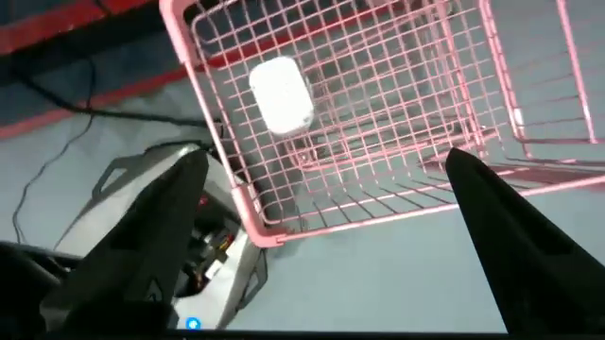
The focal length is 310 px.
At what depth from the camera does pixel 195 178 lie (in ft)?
0.42

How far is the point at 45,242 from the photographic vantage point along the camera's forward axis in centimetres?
125.6

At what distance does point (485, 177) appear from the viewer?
11.6cm

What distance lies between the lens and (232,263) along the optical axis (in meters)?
0.84

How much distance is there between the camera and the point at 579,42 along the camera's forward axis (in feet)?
2.98

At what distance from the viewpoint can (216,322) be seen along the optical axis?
0.84 metres

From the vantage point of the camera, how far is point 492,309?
3.305 feet

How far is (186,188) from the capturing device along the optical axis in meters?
0.12

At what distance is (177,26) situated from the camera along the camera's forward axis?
0.36 m
